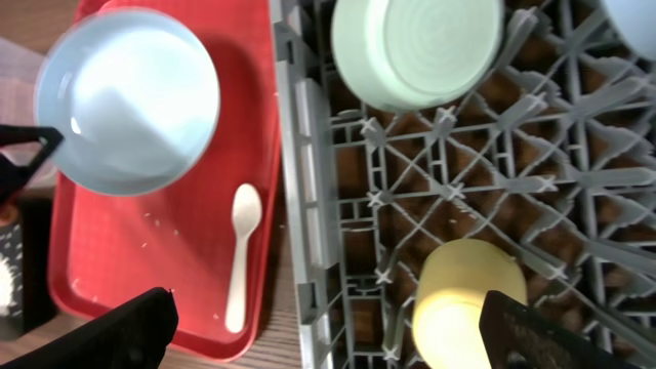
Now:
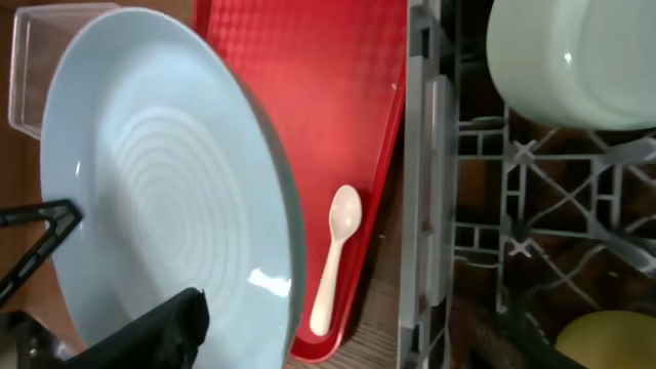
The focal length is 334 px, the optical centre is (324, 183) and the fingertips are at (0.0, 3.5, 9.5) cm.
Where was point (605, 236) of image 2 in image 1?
[440, 190]
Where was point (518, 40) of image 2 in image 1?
[350, 44]
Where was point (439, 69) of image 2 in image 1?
[305, 73]
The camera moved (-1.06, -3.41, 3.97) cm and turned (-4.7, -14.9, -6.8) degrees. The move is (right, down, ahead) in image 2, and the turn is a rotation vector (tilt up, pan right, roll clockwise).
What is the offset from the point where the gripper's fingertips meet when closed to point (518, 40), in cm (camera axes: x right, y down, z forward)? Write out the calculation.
Match in image 1: (350, 44)
Lens distortion: small
With the camera's turn undone = (350, 44) rotated by (4.7, 14.9, 6.8) degrees = (464, 10)
Shift in x = 464 − 518 = -54 px
Pixels from centre = 464 − 324 = 140 px
Depth = (focal length × move right − pixels from centre × move ahead) ÷ shift = (334 × (-1.06) − 140 × 3.97) ÷ (-54) = (-354.04 − 555.8) ÷ (-54) = -909.84 ÷ (-54) = 16.8 cm
Right of the camera ≈ 9.8 cm
Down from the camera ≈ -7.4 cm
Offset = (right, down, depth) − fingertips = (9.8, -7.4, 16.8) − (0.0, 3.5, 9.5) = (9.8, -10.9, 7.3) cm
Is that point where the fingertips would close? no
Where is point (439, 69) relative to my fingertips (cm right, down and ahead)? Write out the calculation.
Match in image 1: (305, 73)
Lens distortion: small
With the camera's turn undone = (305, 73) rotated by (4.7, 14.9, 6.8) degrees = (409, 42)
Shift in x = 409 − 439 = -30 px
Pixels from centre = 409 − 324 = 85 px
Depth = (focal length × move right − pixels from centre × move ahead) ÷ shift = (334 × (-1.06) − 85 × 3.97) ÷ (-30) = (-354.04 − 337.45) ÷ (-30) = -691.49 ÷ (-30) = 23.0 cm
Right of the camera ≈ 8.0 cm
Down from the camera ≈ -8.0 cm
Offset = (right, down, depth) − fingertips = (8.0, -8.0, 23.0) − (0.0, 3.5, 9.5) = (8.0, -11.5, 13.5) cm
Is that point where the fingertips would close? no
